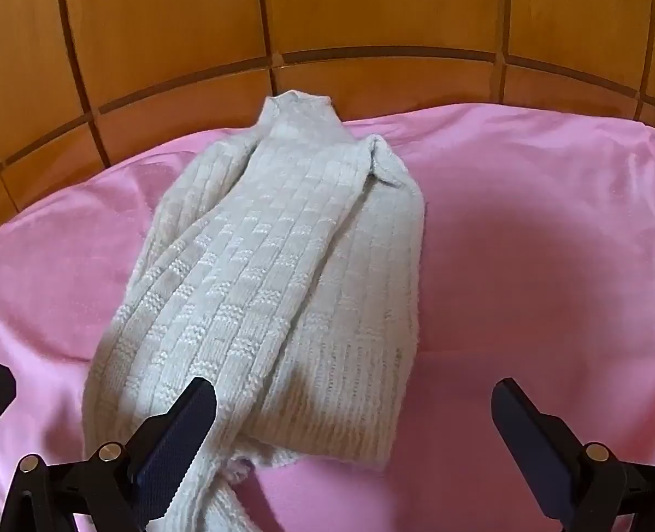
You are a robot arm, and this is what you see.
Question: Give the depth of the spot at pixel <295, 282> relative to the camera.
1. 11.0 centimeters
2. 21.5 centimeters
Answer: 2

Question: The spot at pixel <91, 146> nearer to the lens than the spot at pixel <198, 287>?
1. Yes
2. No
Answer: 2

Question: For this image, determine the depth of the spot at pixel <270, 518>.
1. 14.2 centimeters
2. 29.4 centimeters
3. 126.5 centimeters
4. 61.0 centimeters
Answer: 1

Question: How far away does the spot at pixel <315, 382> sit from the point where this was shot?
1. 8.0 centimeters
2. 17.5 centimeters
Answer: 2

